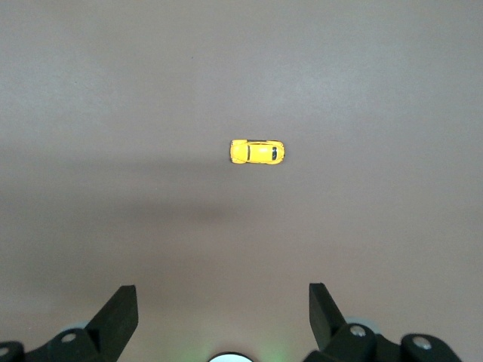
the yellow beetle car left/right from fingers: 2 centimeters right
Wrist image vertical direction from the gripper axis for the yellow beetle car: Up
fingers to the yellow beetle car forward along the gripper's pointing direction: 40 centimeters
